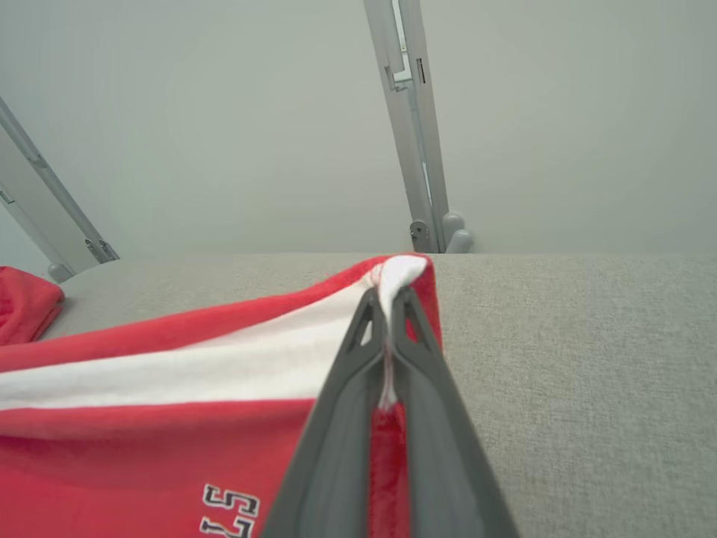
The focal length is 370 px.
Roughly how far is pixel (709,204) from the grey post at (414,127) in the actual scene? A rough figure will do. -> 458 millimetres
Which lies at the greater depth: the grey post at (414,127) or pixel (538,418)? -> the grey post at (414,127)
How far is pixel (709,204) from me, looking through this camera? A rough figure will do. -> 504 millimetres
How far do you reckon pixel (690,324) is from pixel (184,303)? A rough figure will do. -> 441 millimetres
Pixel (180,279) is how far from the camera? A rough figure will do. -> 465 millimetres
